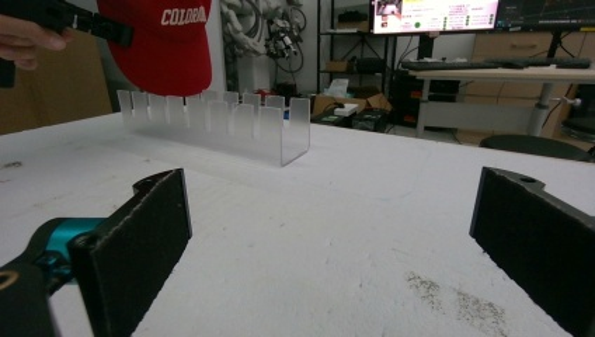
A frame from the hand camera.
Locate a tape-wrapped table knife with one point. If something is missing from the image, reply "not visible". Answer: not visible
What distance separates point 376,252 from the camera? Answer: About 20.8cm
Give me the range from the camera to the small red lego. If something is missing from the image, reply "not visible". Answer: not visible
Point to the cap. If something is missing from the image, reply "not visible". Answer: 162,44
How far is it from point 435,194 over to the rack at 223,122? If something is missing from the image, reply "not visible". Answer: About 24.7cm
Need depth of point 178,127 from the camera. Answer: About 41.7cm
